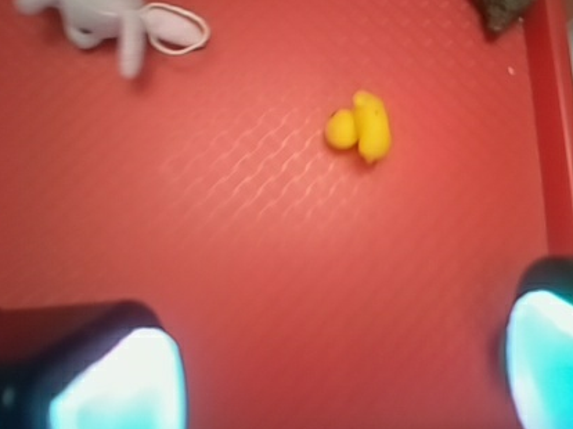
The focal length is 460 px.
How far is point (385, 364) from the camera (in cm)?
21.6
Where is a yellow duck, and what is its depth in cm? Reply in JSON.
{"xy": [361, 126], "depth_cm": 20.5}
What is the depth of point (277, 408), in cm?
20.7
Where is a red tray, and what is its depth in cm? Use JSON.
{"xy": [331, 291], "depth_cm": 21.9}
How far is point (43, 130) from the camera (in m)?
0.216
